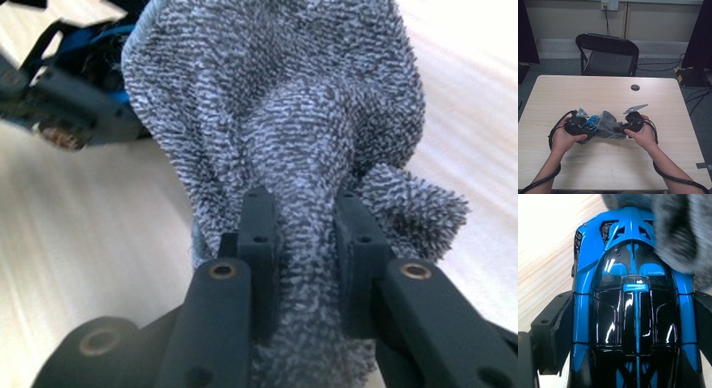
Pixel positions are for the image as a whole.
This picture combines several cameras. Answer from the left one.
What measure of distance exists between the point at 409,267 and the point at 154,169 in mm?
169

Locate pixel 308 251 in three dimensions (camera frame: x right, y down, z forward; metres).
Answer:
(0.011, 0.013, 0.080)

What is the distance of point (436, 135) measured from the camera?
0.535 feet

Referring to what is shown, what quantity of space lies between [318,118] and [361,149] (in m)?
0.021

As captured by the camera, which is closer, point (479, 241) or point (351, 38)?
point (351, 38)

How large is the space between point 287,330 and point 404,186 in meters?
0.052

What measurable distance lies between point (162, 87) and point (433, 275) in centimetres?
8.3

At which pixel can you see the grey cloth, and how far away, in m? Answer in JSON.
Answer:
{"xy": [281, 105], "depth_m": 0.098}

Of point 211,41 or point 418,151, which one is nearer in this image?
point 211,41

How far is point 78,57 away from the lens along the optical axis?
0.176 metres

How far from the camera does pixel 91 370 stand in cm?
5.0

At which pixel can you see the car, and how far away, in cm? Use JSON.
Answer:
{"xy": [89, 44], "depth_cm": 17.8}

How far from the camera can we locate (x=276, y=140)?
94mm

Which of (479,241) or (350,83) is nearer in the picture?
(350,83)

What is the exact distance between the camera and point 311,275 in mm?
78

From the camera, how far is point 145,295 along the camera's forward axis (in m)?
0.173

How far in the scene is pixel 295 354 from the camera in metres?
0.073

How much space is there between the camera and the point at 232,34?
97 millimetres

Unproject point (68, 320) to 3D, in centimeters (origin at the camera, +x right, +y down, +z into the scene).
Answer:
(-9.6, 6.4, 18.0)
